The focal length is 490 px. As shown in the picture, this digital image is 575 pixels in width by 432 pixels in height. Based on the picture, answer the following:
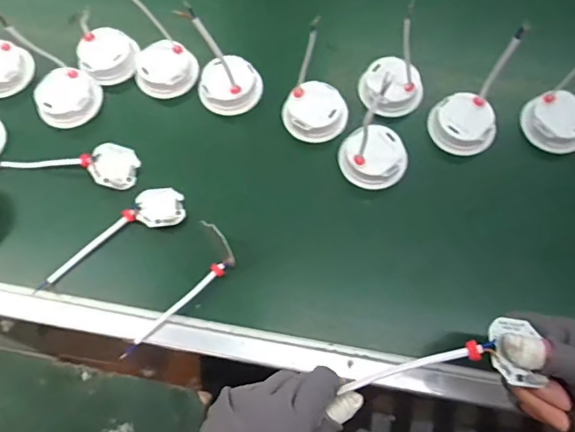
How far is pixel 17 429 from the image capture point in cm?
48.1

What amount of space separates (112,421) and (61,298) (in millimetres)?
131

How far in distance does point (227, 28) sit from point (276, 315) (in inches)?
40.43

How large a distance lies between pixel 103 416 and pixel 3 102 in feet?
1.27

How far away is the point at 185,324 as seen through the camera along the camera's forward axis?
0.48m

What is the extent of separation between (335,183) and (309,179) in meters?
0.03

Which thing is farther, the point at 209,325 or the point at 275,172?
the point at 275,172

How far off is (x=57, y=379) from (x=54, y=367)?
0.01 m

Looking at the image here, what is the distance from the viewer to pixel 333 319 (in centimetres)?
54.5

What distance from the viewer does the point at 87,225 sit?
0.54 m

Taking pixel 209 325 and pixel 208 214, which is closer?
pixel 209 325

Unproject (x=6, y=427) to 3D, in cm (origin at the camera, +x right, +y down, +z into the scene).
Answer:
(-27.1, 20.4, 48.3)

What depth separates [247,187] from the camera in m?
0.57

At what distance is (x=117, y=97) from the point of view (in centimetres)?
59.3

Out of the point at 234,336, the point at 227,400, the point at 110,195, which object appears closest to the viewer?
the point at 227,400

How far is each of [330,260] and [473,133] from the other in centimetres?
20.9

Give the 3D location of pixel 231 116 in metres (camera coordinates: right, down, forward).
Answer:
(-0.065, -0.115, 0.568)

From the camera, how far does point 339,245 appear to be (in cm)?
53.6

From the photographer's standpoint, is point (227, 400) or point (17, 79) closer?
point (227, 400)

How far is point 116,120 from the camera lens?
58.6 cm

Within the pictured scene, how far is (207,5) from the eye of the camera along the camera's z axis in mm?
1339

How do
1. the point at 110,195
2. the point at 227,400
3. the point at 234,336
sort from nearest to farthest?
1. the point at 227,400
2. the point at 234,336
3. the point at 110,195

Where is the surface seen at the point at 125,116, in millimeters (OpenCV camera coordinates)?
(-192, -117, 585)
